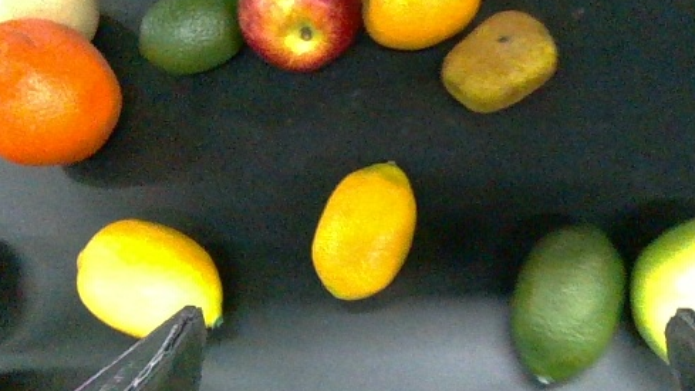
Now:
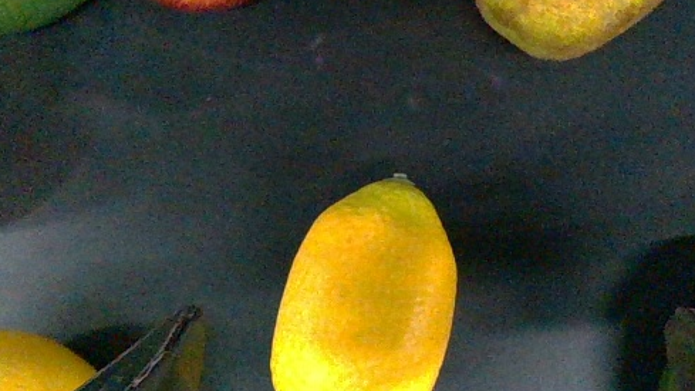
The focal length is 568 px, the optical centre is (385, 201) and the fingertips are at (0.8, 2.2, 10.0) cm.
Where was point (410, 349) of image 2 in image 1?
[386, 246]
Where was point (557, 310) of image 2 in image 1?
[469, 252]
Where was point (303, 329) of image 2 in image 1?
[330, 229]
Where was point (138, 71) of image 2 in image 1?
[251, 103]
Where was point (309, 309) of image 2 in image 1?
[334, 220]
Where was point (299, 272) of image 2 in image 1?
[330, 204]
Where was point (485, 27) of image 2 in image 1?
[447, 93]
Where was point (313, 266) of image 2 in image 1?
[338, 200]
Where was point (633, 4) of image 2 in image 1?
[517, 85]
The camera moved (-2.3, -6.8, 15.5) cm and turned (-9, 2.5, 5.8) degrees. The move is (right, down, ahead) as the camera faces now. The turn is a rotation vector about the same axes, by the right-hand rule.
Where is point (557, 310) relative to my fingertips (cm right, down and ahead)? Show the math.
Same point in image 1: (469, 252)
Lens distortion: small
With the camera's turn undone = (469, 252) rotated by (9, -2.5, -5.8) degrees = (444, 155)
Shift in y = 155 - 310 = -155 px
Pixels from centre = 155 - 201 = -46 px
Depth = (focal length * move down - pixels from centre * move ahead) / shift = (568 * (-6.8) - (-46) * 15.5) / (-155) = (-3862.4 - (-713)) / (-155) = -3149.4 / (-155) = 20.3 cm
Right of the camera = (x - centre x) * depth / focal length = (557 - 385) * 20.3 / 568 = 6.1 cm
Down from the camera = (y - centre y) * depth / focal length = (310 - 201) * 20.3 / 568 = 3.9 cm
Offset = (right, down, depth) - fingertips = (6.1, 3.9, 20.3) - (0.8, 2.2, 10.0) = (5.3, 1.7, 10.3) cm
Between the fingers? no
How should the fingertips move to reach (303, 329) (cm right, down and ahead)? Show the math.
Same point in image 1: (330, 229)
Lens distortion: small
With the camera's turn undone = (330, 229) rotated by (9, -2.5, -5.8) degrees = (303, 146)
Shift in y = 146 - 329 = -183 px
Pixels from centre = 146 - 201 = -55 px
Depth = (focal length * move down - pixels from centre * move ahead) / shift = (568 * (-6.8) - (-55) * 15.5) / (-183) = (-3862.4 - (-852.5)) / (-183) = -3009.9 / (-183) = 16.4 cm
Right of the camera = (x - centre x) * depth / focal length = (303 - 385) * 16.4 / 568 = -2.4 cm
Down from the camera = (y - centre y) * depth / focal length = (329 - 201) * 16.4 / 568 = 3.7 cm
Offset = (right, down, depth) - fingertips = (-2.4, 3.7, 16.4) - (0.8, 2.2, 10.0) = (-3.2, 1.5, 6.4) cm
Between the fingers? no
